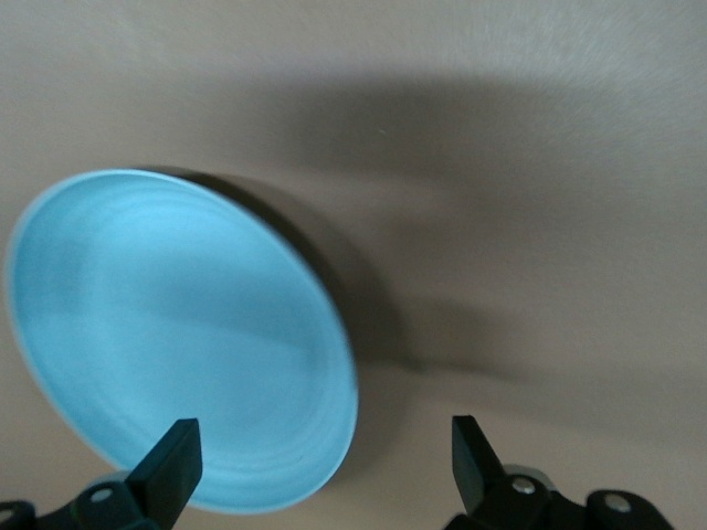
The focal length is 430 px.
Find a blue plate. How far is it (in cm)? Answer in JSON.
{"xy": [178, 343], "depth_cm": 24.4}
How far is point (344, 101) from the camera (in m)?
0.177
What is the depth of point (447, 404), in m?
0.216
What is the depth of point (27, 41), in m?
0.204
